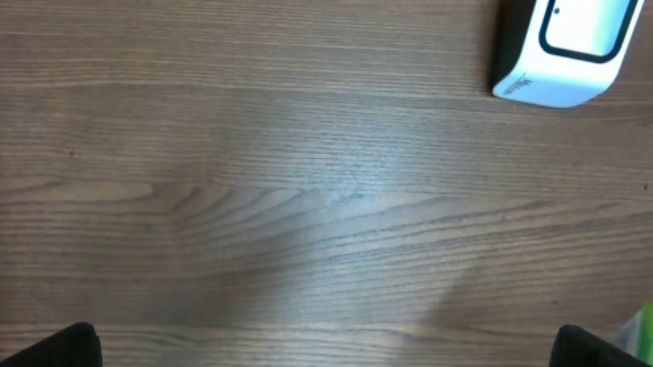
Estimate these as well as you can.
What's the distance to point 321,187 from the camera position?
Seen from the camera, point 321,187 lies at a depth of 39.1 centimeters.
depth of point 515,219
The distance from the camera to point 515,219 is 41.3 centimeters.
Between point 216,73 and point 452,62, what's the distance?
The estimated distance from point 452,62 to point 216,73 is 22.2 centimeters.
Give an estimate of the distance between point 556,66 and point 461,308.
The estimated distance from point 461,308 to point 556,66 is 22.8 centimeters.
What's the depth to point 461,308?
Point 461,308 lies at roughly 40.1 centimeters from the camera.
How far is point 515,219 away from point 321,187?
The actual distance between point 515,219 and point 321,187 is close to 19.0 centimeters.
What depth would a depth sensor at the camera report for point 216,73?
In this image, the depth of point 216,73 is roughly 38.5 centimeters.
